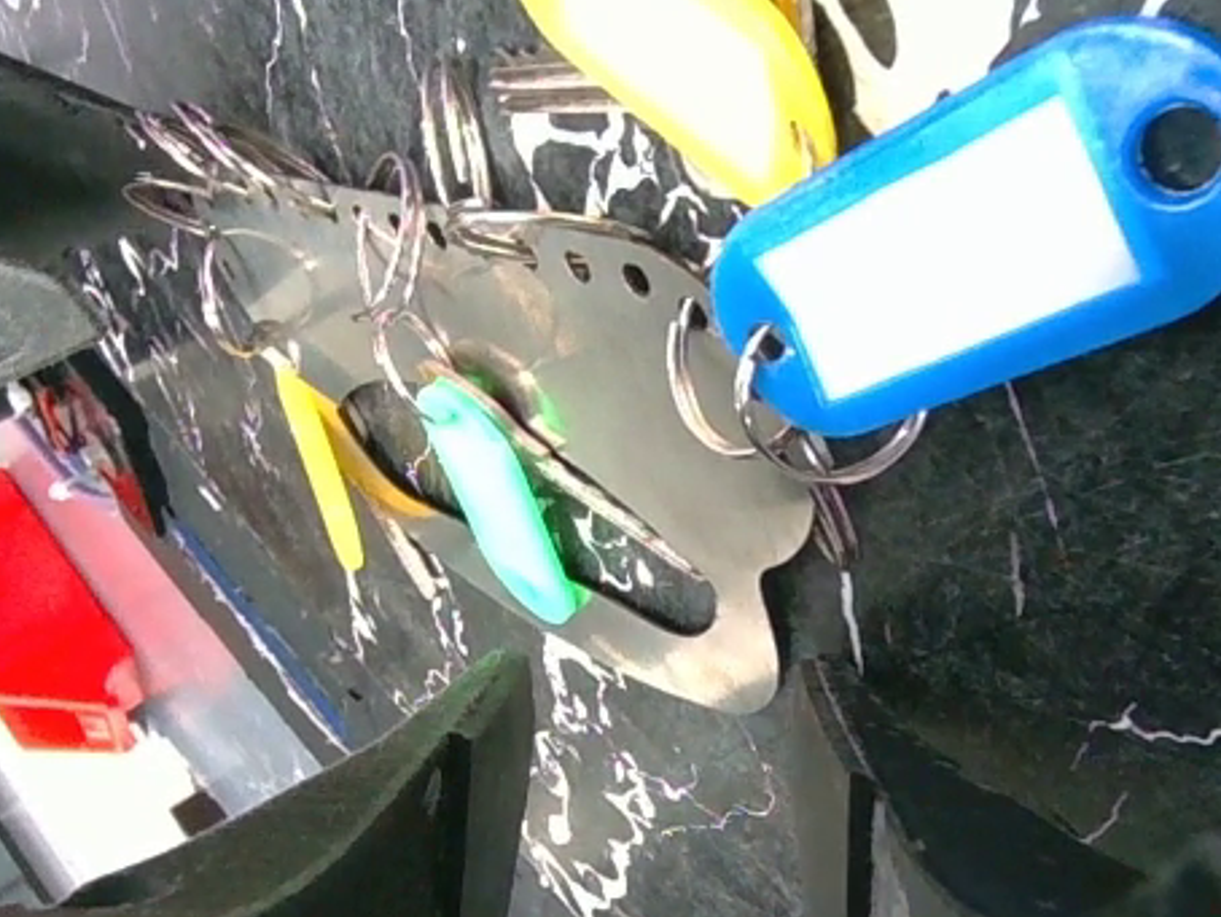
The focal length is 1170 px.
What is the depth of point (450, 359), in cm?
17.7
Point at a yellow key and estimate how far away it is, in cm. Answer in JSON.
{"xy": [654, 17], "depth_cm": 10.7}
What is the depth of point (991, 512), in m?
0.12
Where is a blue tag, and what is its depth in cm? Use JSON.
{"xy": [988, 246], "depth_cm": 8.9}
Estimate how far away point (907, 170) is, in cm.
9.1
